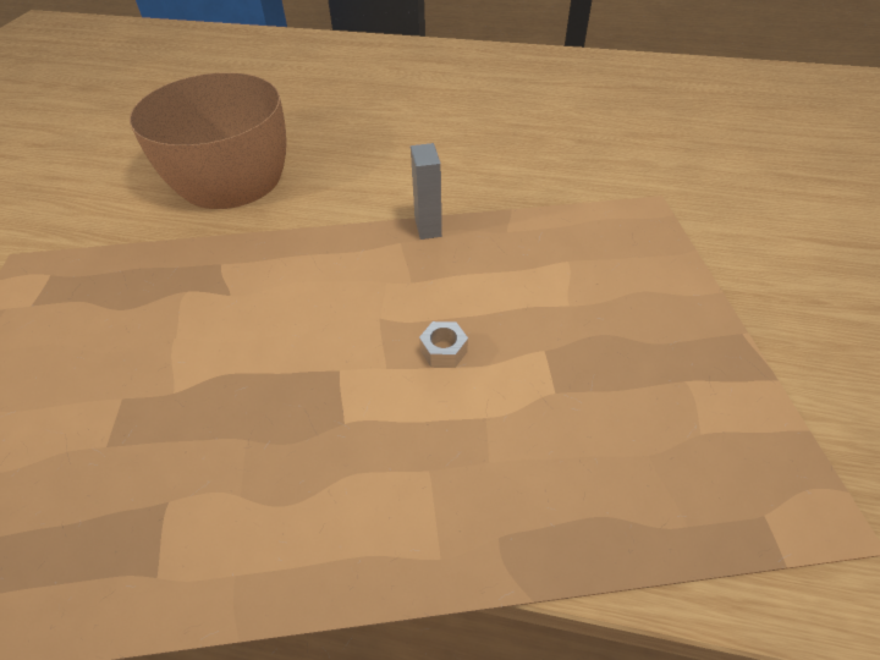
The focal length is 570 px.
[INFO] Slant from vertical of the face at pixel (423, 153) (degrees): 90
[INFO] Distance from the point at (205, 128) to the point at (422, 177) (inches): 11.5
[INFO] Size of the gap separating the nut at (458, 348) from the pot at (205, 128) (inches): 9.7
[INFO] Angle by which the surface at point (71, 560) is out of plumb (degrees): 90
